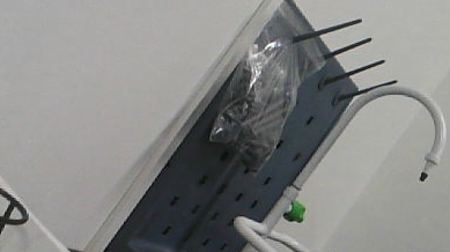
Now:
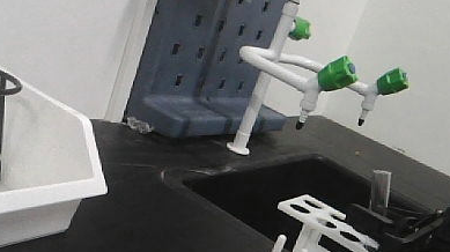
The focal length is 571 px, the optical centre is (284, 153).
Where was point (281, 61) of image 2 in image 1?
[270, 237]
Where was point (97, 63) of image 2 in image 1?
[97, 198]
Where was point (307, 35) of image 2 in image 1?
[300, 219]
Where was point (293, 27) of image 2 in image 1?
[289, 209]
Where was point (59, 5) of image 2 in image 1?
[83, 140]
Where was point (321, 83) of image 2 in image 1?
out of view
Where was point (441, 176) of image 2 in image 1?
out of view
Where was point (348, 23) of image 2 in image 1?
[338, 211]
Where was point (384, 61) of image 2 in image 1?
out of view
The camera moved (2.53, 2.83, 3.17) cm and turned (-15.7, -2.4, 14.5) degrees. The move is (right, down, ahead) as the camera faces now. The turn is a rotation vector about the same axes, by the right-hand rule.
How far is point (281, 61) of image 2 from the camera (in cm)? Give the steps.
Same point in image 1: (270, 237)
Lens distortion: small
Without the rotation = (270, 237) rotated by (15.7, 2.4, -14.5) degrees = (295, 79)
Shift in y = 79 − 61 = 18 px
Pixels from centre = 79 − 153 = -74 px
Depth = (focal length × move down − pixels from centre × move ahead) ÷ shift = (571 × 2.83 − (-74) × 3.17) ÷ 18 = (1615.93 − (-234.58)) ÷ 18 = 1850.51 ÷ 18 = 102.8 cm
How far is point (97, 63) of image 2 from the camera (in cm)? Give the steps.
Same point in image 1: (97, 198)
Lens distortion: small
Without the rotation = (97, 198) rotated by (15.7, 2.4, -14.5) degrees = (119, 85)
Shift in x = 119 − 97 = 22 px
Pixels from centre = 119 − 284 = -165 px
Depth = (focal length × move right − pixels from centre × move ahead) ÷ shift = (571 × 2.53 − (-165) × 3.17) ÷ 22 = (1444.63 − (-523.05)) ÷ 22 = 1967.68 ÷ 22 = 89.4 cm
